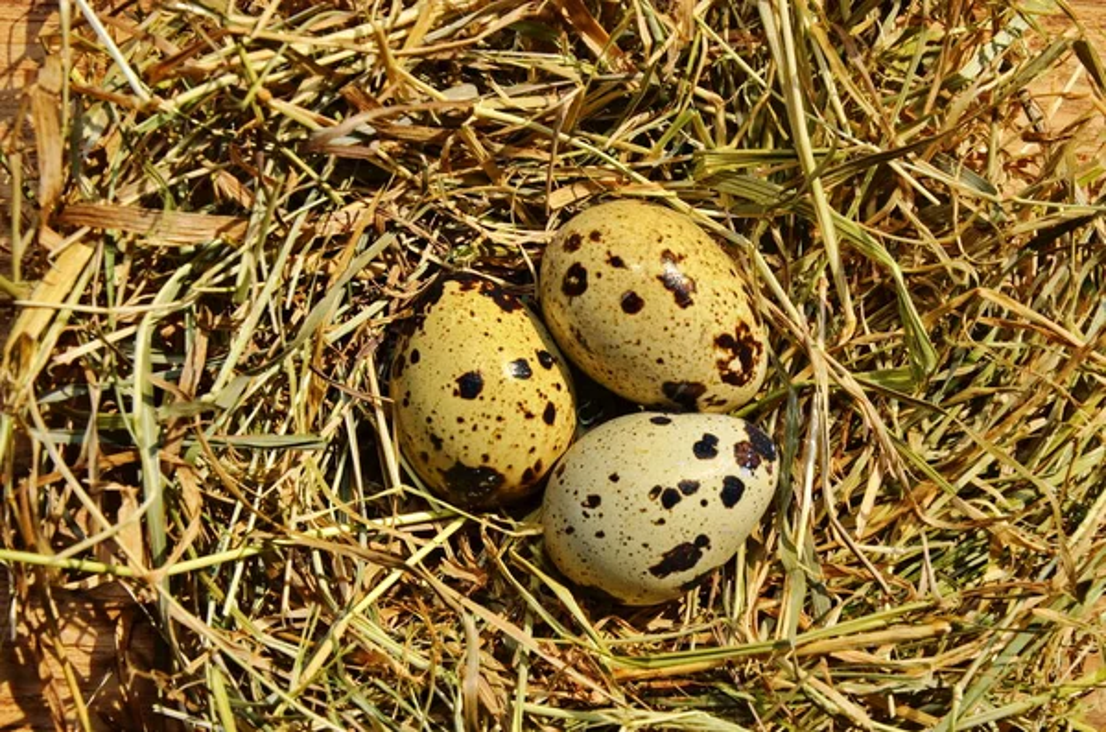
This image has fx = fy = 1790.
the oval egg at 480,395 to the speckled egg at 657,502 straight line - 2.7 centimetres
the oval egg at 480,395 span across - 2.4 centimetres
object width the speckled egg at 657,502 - 2.4 centimetres
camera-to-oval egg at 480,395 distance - 23.6 centimetres
